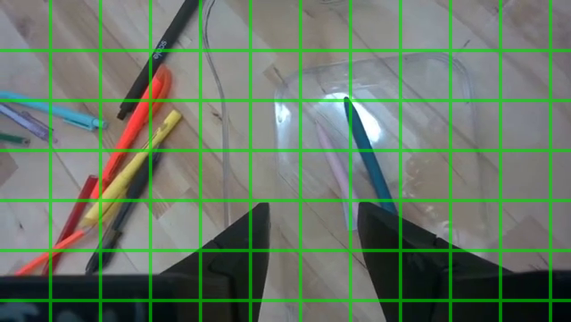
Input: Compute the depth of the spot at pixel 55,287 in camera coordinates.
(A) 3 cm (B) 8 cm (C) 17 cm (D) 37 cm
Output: A
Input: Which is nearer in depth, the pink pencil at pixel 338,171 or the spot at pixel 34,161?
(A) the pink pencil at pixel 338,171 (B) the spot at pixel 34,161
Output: A
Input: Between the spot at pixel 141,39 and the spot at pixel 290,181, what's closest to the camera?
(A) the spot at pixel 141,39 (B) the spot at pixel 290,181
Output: B
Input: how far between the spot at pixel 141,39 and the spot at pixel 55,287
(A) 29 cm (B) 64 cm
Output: A
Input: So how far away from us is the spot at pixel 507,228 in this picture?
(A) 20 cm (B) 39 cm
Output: A
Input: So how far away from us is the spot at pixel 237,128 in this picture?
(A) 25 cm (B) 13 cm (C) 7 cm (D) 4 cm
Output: A
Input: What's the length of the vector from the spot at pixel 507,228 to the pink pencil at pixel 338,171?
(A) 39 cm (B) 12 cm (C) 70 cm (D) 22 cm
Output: B
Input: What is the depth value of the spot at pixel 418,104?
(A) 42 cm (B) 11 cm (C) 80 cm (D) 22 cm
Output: D
